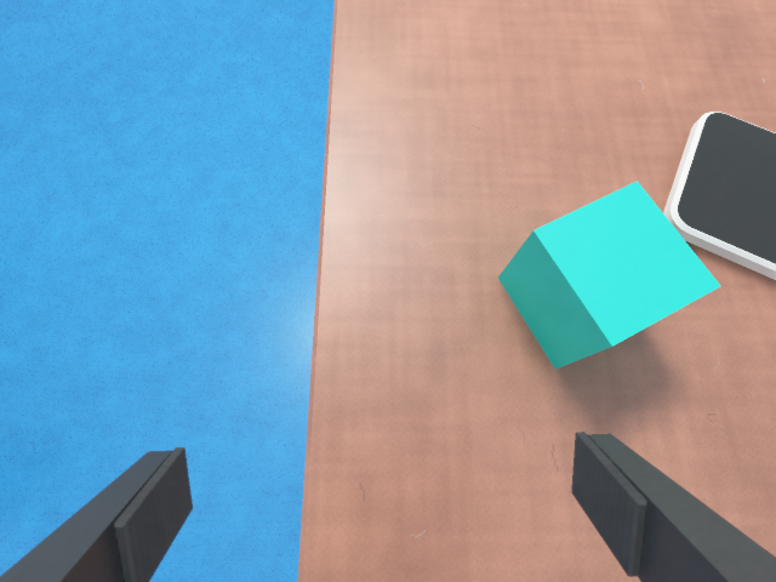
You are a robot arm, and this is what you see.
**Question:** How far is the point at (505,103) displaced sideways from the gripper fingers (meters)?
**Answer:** Roughly 0.06 m to the right.

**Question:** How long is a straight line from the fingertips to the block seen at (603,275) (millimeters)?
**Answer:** 90 mm.

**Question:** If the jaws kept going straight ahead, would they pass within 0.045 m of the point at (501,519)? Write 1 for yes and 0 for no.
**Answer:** 0

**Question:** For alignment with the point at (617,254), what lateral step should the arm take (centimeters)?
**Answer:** I'd say 8 cm to the right.

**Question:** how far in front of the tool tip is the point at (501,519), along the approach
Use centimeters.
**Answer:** It's 4 cm.

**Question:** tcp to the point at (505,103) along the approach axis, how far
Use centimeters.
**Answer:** Looks like 14 cm.

